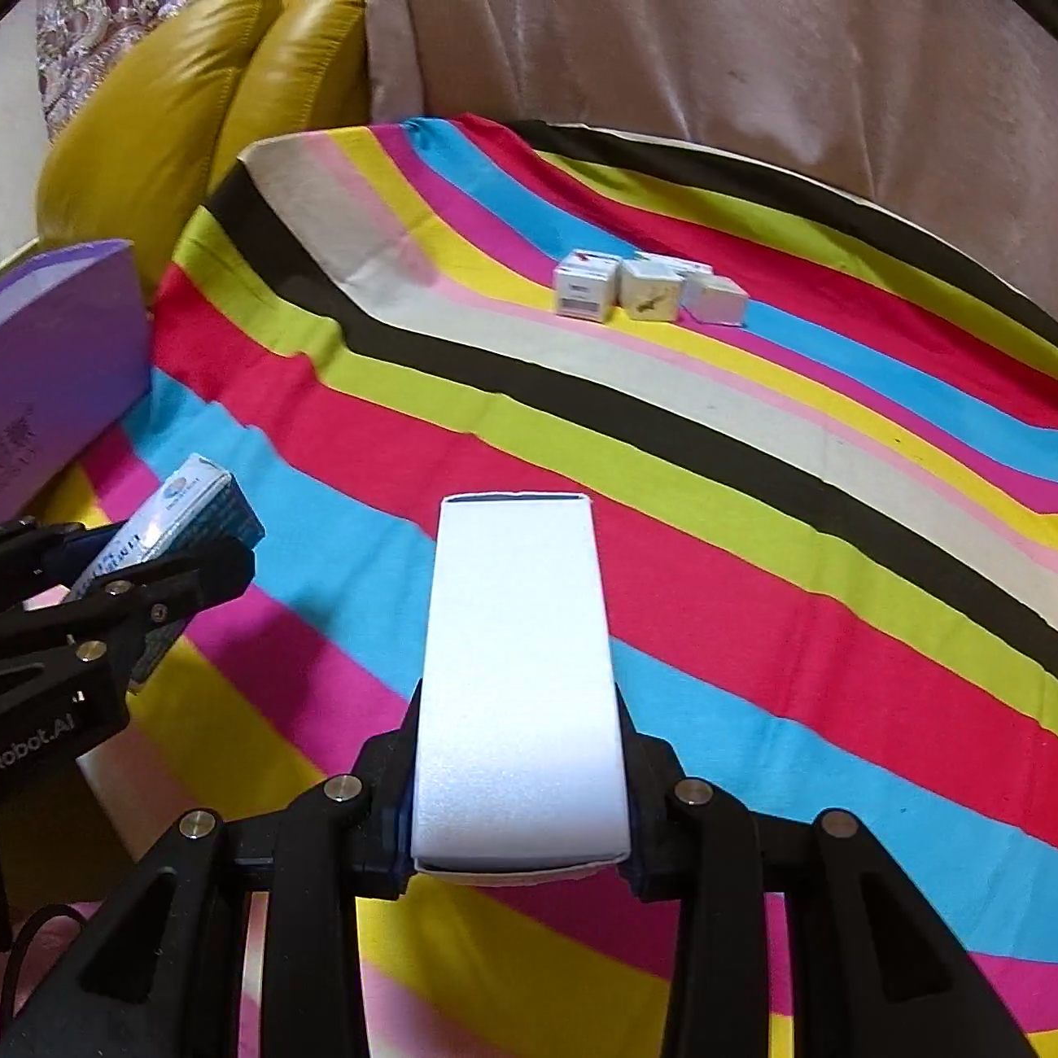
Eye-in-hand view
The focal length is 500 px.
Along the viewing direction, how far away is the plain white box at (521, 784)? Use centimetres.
The range from the camera to the plain white box at (521, 784) is 7.6 cm.

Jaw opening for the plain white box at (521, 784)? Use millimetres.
Width-wise, the plain white box at (521, 784) comes in at 34 mm.

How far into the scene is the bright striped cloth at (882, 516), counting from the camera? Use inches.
From the lens, the bright striped cloth at (882, 516) is about 9.2 in away.

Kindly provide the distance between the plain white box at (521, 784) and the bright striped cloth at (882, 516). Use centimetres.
The real-world distance between the plain white box at (521, 784) and the bright striped cloth at (882, 516) is approximately 26.9 cm.

